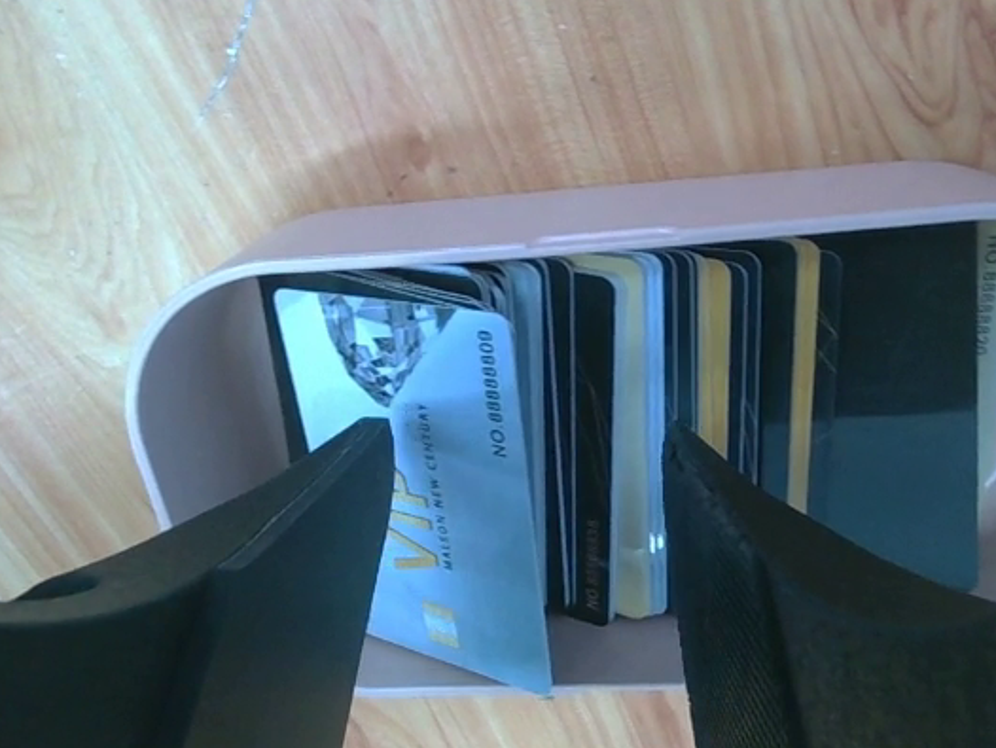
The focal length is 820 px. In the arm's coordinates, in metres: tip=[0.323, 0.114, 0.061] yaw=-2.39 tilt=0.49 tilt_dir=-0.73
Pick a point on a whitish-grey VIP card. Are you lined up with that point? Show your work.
Whitish-grey VIP card: pixel (406, 362)
Spot straight below the gripper: (519, 437)
Offset right in the image ≈ -0.020 m
Offset up in the image ≈ 0.016 m
Image right, in the arm's axes = (cos(yaw), sin(yaw)) = (cos(-2.39), sin(-2.39)) = (-0.731, -0.683)
Image up, in the arm's axes = (-sin(yaw), cos(yaw)) = (0.683, -0.731)
Move = offset right × image right + offset up × image up = -0.020 × (-0.731, -0.683) + 0.016 × (0.683, -0.731) = (0.026, 0.002) m
New position = tip + move = (0.323, 0.114) + (0.026, 0.002) = (0.349, 0.116) m
Length of the move = √(0.026² + 0.002²) = 0.026 m
Lined up (within 0.02 m)? 0.026 ≥ 0.02, so no
